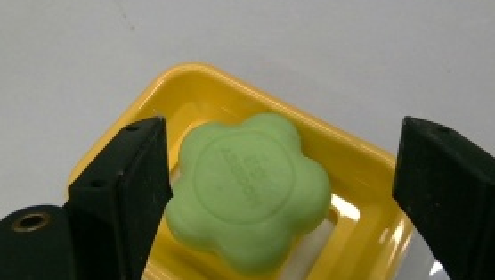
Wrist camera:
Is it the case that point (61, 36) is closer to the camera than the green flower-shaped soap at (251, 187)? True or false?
False
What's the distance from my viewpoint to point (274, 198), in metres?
It's 0.142 m away.
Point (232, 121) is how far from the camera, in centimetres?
Roughly 19.5 cm.
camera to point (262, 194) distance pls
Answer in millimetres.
Somewhere near 143 mm.
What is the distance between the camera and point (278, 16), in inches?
The depth is 9.8 in.
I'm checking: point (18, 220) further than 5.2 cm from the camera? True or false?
True
